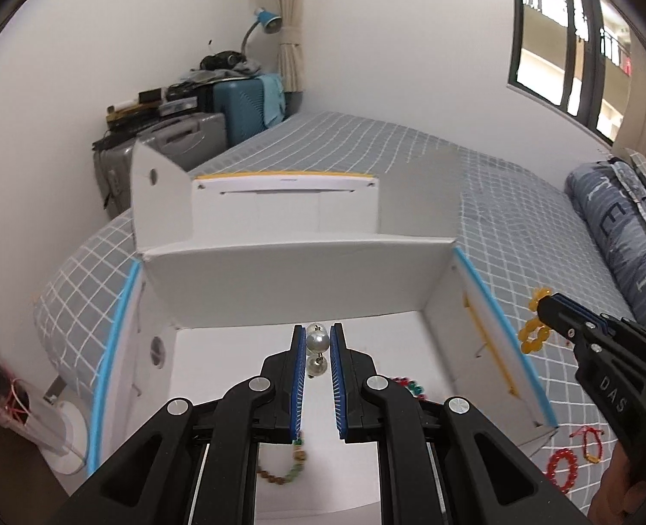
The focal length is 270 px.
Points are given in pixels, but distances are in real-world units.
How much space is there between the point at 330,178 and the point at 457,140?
92.1 cm

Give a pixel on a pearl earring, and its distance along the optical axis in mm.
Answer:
(317,341), 119 mm

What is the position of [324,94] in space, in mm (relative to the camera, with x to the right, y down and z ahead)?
(13, -820, 1107)

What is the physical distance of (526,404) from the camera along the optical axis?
6.06 inches

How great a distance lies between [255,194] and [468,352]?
398 millimetres

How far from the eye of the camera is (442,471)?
4.8 cm

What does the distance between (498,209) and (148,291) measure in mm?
896

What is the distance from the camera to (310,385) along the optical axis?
0.255 meters

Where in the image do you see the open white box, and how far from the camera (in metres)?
(301, 285), 0.271 metres

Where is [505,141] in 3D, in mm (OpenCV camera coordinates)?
(843, -566, 909)

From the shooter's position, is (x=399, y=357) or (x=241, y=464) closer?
(x=241, y=464)

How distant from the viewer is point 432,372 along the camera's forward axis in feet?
0.903

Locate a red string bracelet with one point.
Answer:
(590, 440)

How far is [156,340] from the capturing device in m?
0.222

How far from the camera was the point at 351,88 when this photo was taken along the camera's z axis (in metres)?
1.046

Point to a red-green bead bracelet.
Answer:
(411, 384)

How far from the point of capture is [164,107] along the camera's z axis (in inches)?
25.63

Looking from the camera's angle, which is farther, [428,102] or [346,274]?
[428,102]

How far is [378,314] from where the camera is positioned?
331 millimetres

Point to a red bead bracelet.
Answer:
(562, 468)

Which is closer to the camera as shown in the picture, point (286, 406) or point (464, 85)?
point (286, 406)

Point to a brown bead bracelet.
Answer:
(282, 473)

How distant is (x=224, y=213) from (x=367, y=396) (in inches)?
16.54
